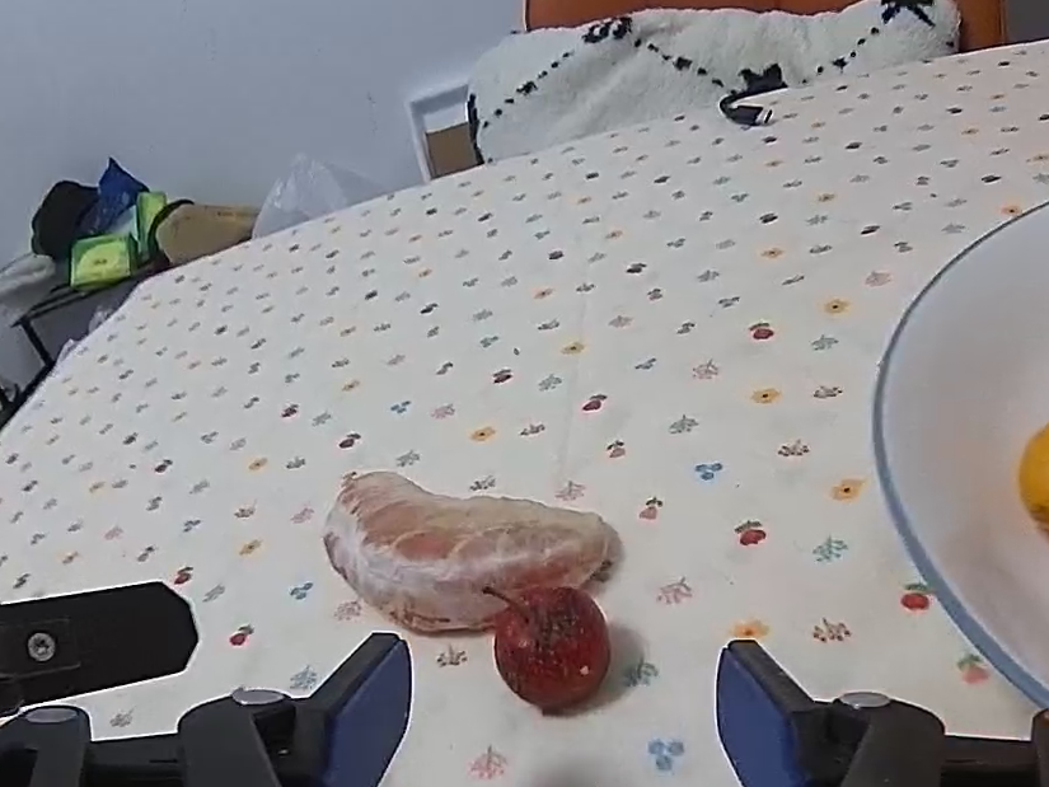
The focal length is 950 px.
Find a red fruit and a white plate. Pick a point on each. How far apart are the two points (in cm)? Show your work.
Red fruit: at (551, 646), depth ~ 19.2 cm
White plate: at (975, 349), depth ~ 20.6 cm
Gap in the image plane ~ 11.7 cm
Depth gap = 20.6 - 19.2 = 1.4 cm
Total distance = sqrt(gap in the image plane**2 + depth gap**2) = sqrt(11.7**2 + 1.4**2) = 11.8 cm
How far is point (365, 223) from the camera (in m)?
0.509
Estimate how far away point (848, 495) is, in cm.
22.3
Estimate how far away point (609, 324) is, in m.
0.327
